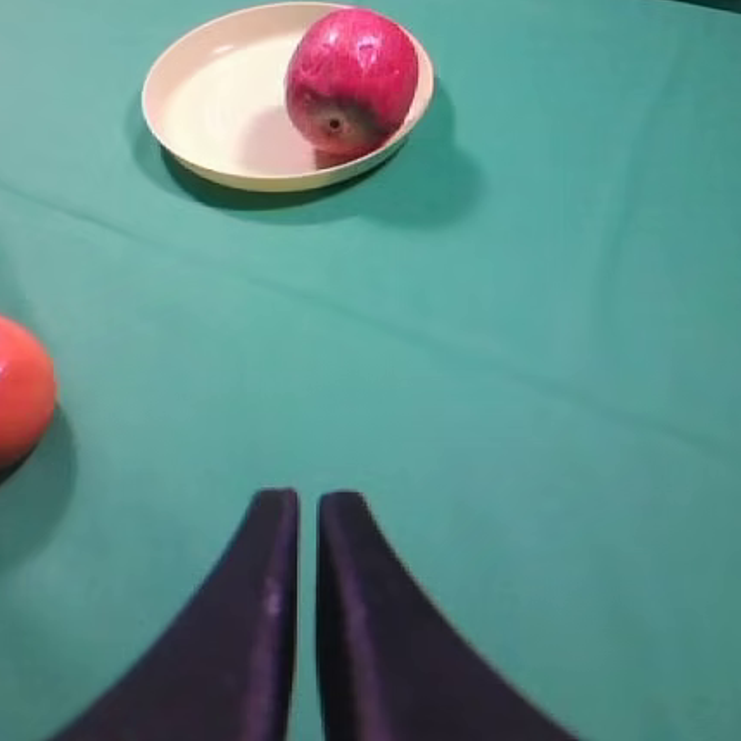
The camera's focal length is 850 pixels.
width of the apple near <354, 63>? approx. 2.8 inches
